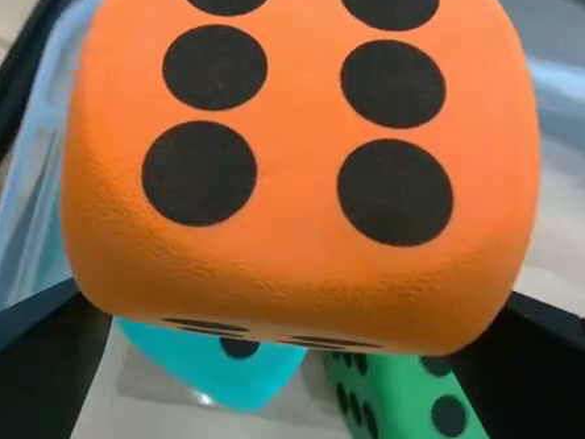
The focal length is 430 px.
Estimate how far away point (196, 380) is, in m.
0.17
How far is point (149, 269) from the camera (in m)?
0.06
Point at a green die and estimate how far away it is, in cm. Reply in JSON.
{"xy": [403, 401], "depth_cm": 18.2}
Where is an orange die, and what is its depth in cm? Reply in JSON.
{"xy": [301, 164], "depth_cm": 6.3}
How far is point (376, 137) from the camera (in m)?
0.07
